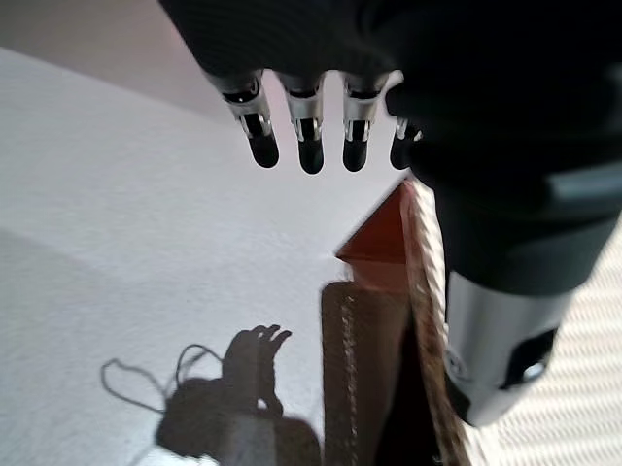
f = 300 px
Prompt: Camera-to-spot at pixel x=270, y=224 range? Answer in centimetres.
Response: 62.2cm.

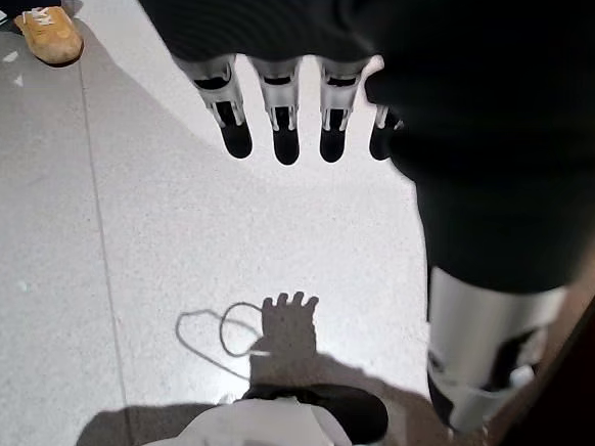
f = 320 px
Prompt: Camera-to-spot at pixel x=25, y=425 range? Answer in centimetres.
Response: 37.6cm.

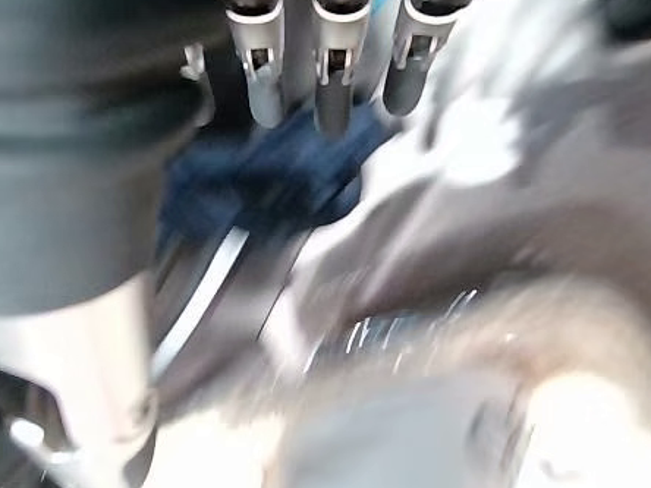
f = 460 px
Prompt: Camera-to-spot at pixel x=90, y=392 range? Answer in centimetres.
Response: 7.4cm.

